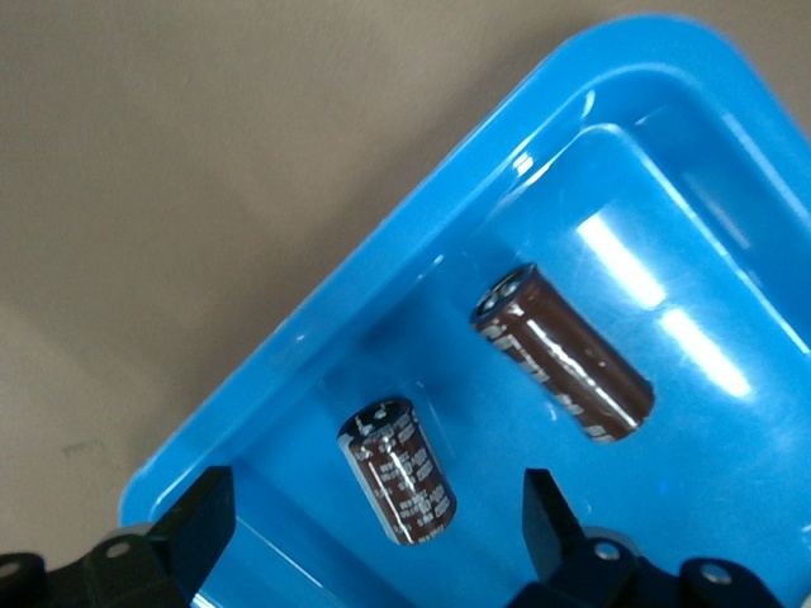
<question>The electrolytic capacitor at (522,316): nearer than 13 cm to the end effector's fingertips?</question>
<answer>yes</answer>
